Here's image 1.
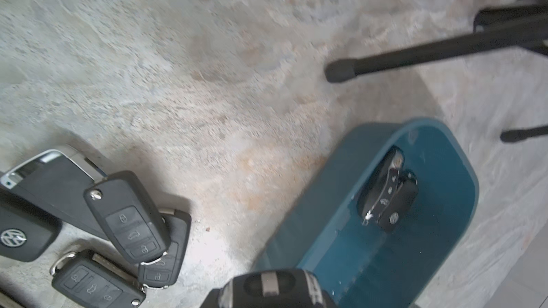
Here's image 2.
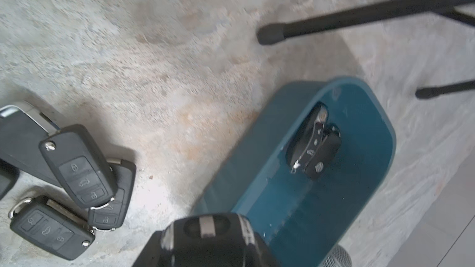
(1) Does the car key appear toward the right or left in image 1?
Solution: left
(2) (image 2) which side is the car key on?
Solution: left
